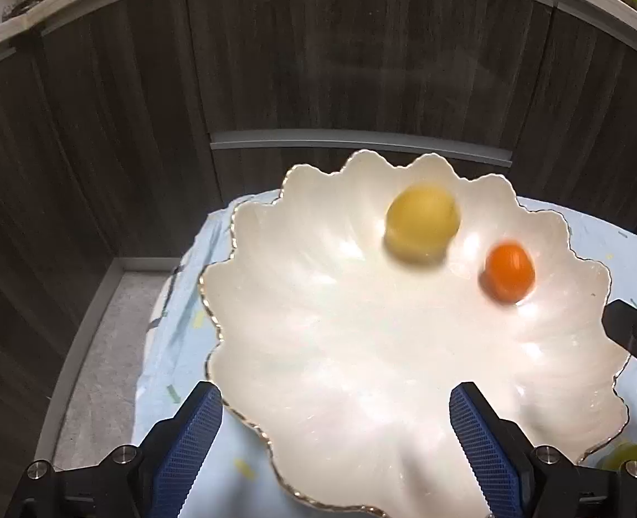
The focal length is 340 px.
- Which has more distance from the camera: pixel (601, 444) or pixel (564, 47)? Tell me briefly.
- I'd go with pixel (564, 47).
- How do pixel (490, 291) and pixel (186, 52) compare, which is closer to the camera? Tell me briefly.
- Pixel (490, 291) is closest.
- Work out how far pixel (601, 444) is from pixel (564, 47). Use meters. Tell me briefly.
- Looks like 0.605 m.
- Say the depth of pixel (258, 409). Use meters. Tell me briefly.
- 0.153 m from the camera.
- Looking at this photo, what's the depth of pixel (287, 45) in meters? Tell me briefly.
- Its depth is about 0.471 m.
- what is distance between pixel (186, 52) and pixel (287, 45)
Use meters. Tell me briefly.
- Roughly 0.175 m in a straight line.
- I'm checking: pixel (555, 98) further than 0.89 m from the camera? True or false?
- false
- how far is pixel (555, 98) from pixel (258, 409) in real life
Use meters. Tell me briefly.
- About 0.666 m, straight-line.
